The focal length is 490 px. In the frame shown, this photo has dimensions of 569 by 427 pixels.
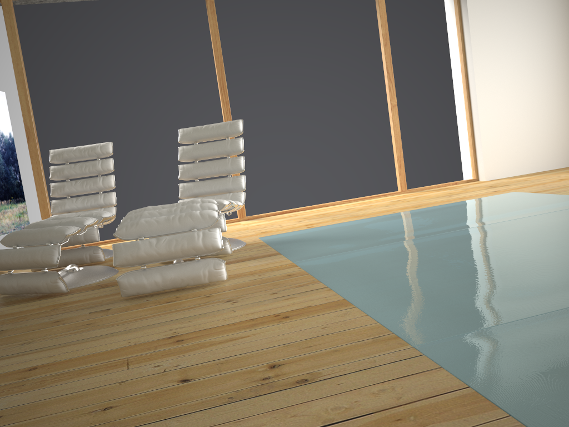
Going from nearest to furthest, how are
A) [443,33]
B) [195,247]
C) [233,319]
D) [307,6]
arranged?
[233,319]
[195,247]
[307,6]
[443,33]

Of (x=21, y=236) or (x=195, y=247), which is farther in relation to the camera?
(x=21, y=236)

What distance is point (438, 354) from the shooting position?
56.4 inches

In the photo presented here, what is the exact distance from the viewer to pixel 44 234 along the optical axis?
299 centimetres

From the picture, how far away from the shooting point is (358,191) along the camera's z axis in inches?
217

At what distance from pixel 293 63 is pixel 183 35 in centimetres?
117

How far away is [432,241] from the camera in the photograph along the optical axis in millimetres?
2953

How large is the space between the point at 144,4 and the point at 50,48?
99 centimetres

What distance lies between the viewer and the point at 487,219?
3.37m

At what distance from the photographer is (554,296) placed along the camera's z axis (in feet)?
5.79

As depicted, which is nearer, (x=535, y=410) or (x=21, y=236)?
(x=535, y=410)

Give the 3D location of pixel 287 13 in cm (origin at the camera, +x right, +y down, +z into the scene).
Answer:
(3, -196, 521)

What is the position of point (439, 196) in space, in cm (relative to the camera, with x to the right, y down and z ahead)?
(155, -2, 495)

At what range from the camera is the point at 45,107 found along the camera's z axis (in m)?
4.70

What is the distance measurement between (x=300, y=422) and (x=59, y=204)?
12.2 feet

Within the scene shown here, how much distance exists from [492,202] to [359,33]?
245cm

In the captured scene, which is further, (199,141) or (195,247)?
(199,141)

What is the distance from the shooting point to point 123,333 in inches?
80.2

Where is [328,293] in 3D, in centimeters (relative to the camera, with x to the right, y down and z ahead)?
(19, 42, 219)

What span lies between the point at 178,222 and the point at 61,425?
4.66ft

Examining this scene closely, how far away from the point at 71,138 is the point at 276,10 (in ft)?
8.06

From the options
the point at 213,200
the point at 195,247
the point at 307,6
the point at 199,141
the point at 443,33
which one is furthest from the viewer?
the point at 443,33

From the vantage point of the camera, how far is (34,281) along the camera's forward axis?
9.52 feet
